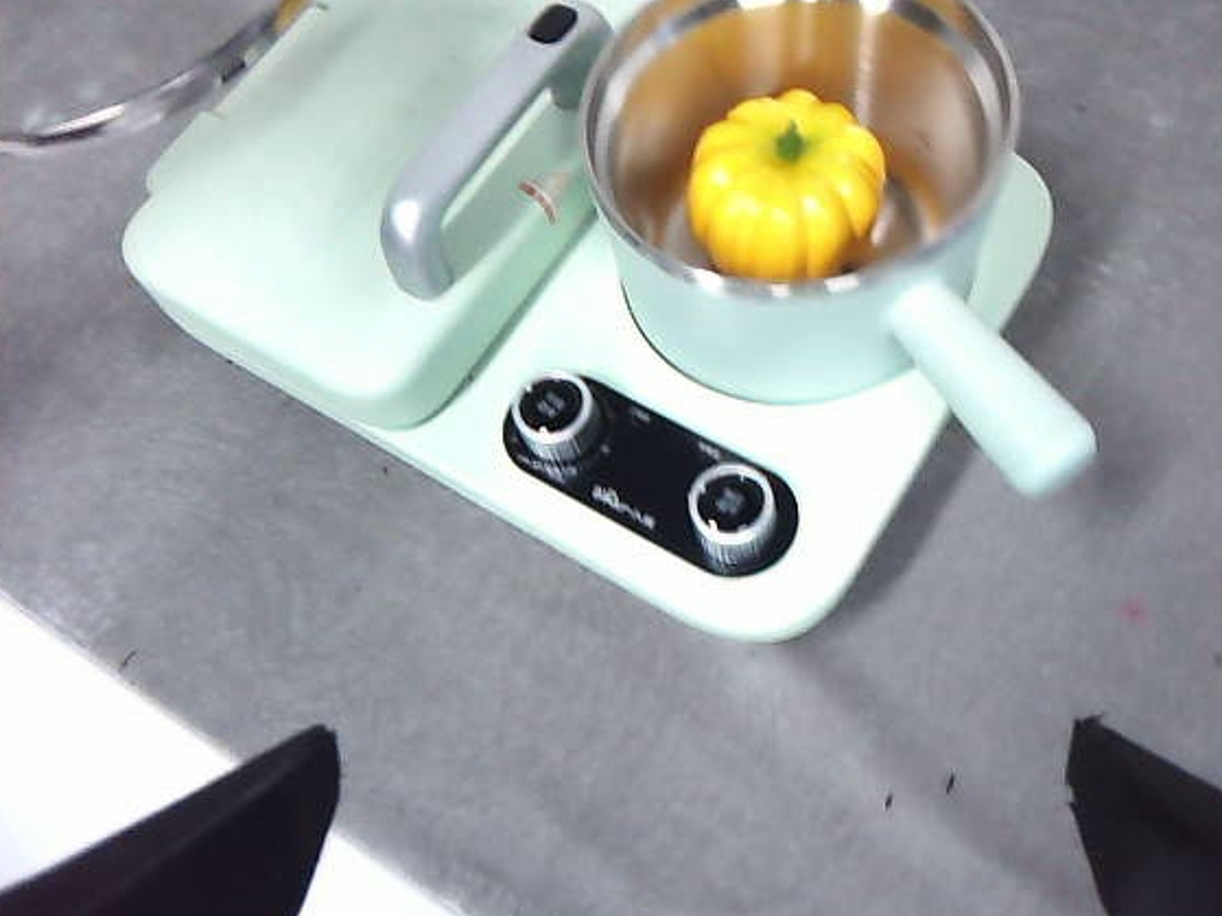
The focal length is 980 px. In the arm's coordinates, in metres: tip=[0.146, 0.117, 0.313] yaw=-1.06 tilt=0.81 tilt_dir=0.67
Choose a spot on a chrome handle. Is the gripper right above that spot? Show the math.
Chrome handle: pixel (455, 162)
Where the gripper would land: (813, 907)
Gap right in the picture ≈ -0.123 m
Gap up in the picture ≈ 0.259 m
Picture right, in the arm's axes = (cos(yaw), sin(yaw)) = (cos(-1.06), sin(-1.06)) = (0.489, -0.872)
Picture up, in the arm's axes = (-sin(yaw), cos(yaw)) = (0.872, 0.489)
Move = gap right * picture right + gap up * picture up = -0.123 * (0.489, -0.872) + 0.259 * (0.872, 0.489) = (0.166, 0.234) m
New position = tip + move = (0.146, 0.117) + (0.166, 0.234) = (0.312, 0.351) m
Distance to move = sqrt(0.166^2 + 0.234^2) = 0.287 m
Lined up (within 0.02 m)? 0.287 >= 0.02, so no
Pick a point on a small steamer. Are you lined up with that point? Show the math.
Small steamer: pixel (768, 344)
Where the gripper would land: (813, 907)
Gap right in the picture ≈ -0.006 m
Gap up in the picture ≈ 0.188 m
Picture right, in the arm's axes = (cos(yaw), sin(yaw)) = (cos(-1.06), sin(-1.06)) = (0.489, -0.872)
Picture up, in the arm's axes = (-sin(yaw), cos(yaw)) = (0.872, 0.489)
Move = gap right * picture right + gap up * picture up = -0.006 * (0.489, -0.872) + 0.188 * (0.872, 0.489) = (0.161, 0.097) m
New position = tip + move = (0.146, 0.117) + (0.161, 0.097) = (0.307, 0.214) m
Distance to move = sqrt(0.161^2 + 0.097^2) = 0.188 m
Lined up (within 0.02 m)? 0.188 >= 0.02, so no
